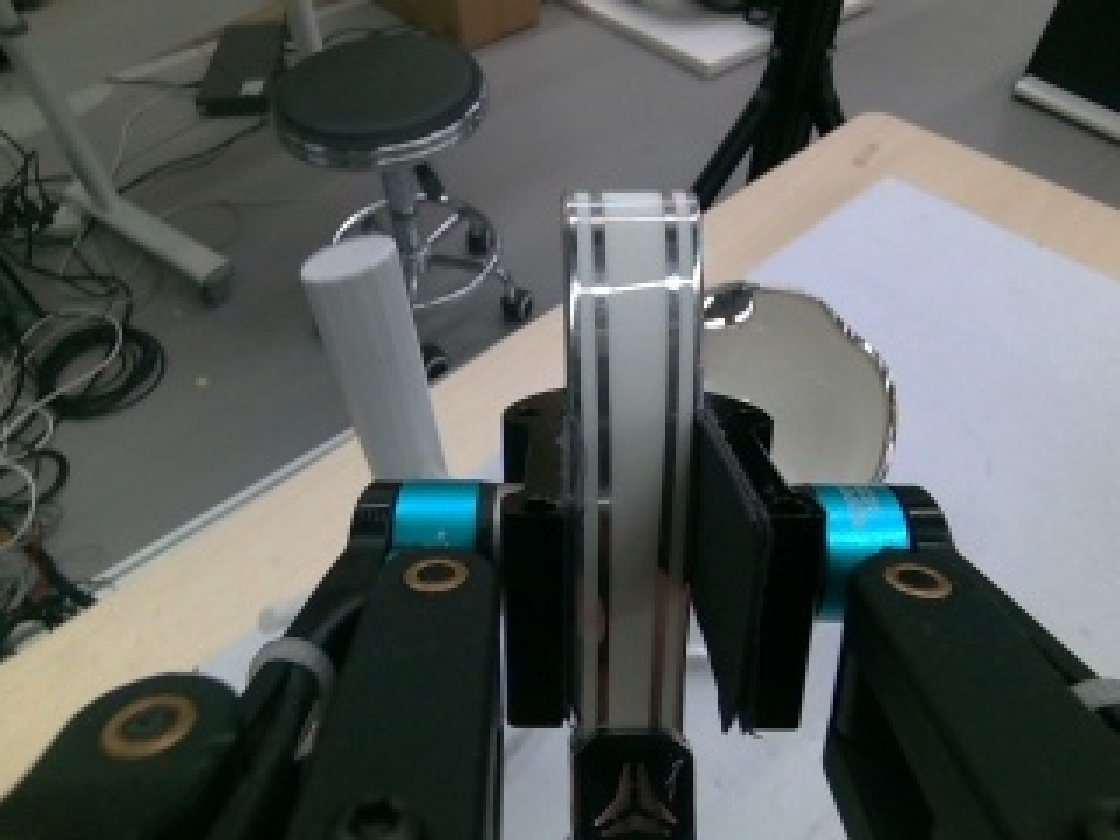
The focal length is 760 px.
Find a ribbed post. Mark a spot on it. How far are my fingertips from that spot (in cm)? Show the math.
Where the fingertips would meet: at (626, 462), depth ≈ 11.2 cm
Ribbed post: at (379, 365), depth ≈ 15.9 cm
Ahead = object depth - fingertip depth = 15.9 - 11.2 = 4.7 cm
Right of the fingertips ≈ -4.7 cm
Down from the fingertips ≈ -1.8 cm
Total distance = sqrt(ahead^2 + right^2 + down^2) = sqrt(4.7^2 + (-4.7)^2 + (-1.8)^2) = 6.9 cm
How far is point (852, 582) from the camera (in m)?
0.072
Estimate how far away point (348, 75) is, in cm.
114.0
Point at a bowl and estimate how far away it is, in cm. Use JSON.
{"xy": [817, 383], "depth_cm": 38.9}
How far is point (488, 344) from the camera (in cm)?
138.1
